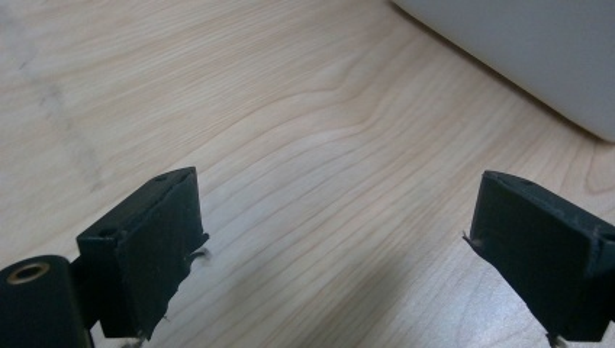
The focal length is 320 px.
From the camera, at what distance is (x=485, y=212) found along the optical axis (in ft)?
0.30

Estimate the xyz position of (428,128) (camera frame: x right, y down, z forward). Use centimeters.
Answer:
(6.0, -2.3, 15.5)

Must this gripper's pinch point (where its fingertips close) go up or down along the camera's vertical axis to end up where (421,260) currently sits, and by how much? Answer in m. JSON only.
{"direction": "down", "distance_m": 0.027}

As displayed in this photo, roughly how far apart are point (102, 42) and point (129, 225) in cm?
16.2

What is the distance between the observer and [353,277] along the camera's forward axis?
121mm

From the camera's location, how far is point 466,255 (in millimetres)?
126

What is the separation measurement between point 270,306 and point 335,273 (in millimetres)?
27

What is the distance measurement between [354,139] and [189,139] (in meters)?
0.08

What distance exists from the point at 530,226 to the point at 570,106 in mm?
114

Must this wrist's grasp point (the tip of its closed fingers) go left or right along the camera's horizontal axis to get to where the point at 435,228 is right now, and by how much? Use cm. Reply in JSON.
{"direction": "right", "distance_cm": 4.4}

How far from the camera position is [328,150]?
147 millimetres

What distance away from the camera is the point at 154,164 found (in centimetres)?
14.1

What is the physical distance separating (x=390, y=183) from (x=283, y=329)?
74 mm

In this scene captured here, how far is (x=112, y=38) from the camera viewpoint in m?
0.18

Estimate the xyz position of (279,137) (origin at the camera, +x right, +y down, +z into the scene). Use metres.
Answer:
(-0.013, -0.018, 0.150)

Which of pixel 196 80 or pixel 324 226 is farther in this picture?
pixel 196 80

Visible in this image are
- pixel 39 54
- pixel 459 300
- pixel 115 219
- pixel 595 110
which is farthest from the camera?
pixel 39 54

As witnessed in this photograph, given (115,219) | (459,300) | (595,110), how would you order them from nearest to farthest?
(115,219) → (459,300) → (595,110)

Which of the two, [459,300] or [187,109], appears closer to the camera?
[459,300]

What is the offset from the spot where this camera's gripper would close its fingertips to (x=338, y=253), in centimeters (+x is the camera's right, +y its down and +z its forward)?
(0.3, 2.4, 1.1)

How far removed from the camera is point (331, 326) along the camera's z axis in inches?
4.42

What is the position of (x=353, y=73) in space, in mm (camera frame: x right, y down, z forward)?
(25, -55, 171)

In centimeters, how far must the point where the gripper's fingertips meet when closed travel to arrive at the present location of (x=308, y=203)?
2.3

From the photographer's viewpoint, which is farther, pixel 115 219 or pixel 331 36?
pixel 331 36

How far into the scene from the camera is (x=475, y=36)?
16.6 centimetres

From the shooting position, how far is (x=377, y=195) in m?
0.14

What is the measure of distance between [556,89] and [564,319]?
0.13 meters
